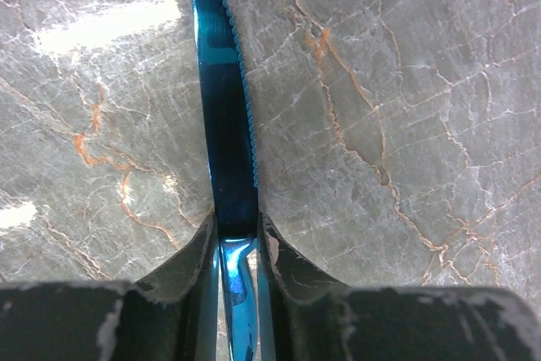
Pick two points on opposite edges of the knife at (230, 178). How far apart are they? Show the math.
Real size ≈ 1.9 cm
Edge pixels: (211, 181), (256, 176)
Apparent size = √((256 - 211)² + (181 - 176)²) = 45 px
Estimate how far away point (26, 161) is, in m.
0.132
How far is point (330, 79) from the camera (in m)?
0.125
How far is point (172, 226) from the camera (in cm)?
15.0
